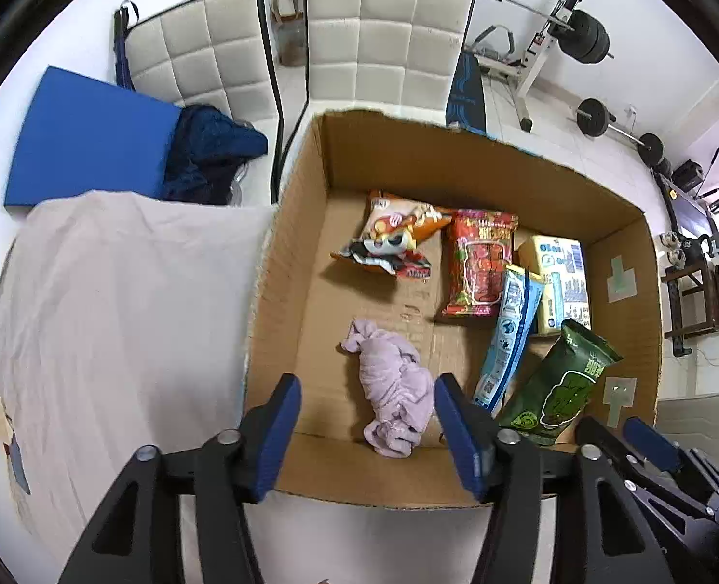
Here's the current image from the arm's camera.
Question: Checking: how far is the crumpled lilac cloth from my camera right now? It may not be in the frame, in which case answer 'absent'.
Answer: 19.7 cm

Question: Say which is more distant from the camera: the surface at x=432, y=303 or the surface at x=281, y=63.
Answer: The surface at x=281, y=63

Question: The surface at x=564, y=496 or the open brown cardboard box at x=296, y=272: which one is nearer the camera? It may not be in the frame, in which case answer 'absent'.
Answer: The surface at x=564, y=496

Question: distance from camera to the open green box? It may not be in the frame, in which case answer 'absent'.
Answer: absent

